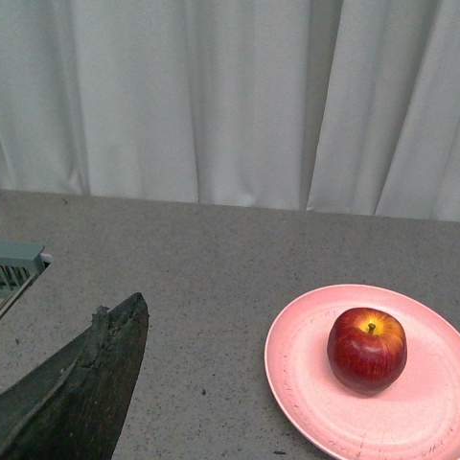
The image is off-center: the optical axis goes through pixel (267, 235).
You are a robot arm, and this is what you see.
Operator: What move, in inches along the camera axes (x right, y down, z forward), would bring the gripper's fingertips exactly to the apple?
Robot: (3.3, 3.1, 10.1)
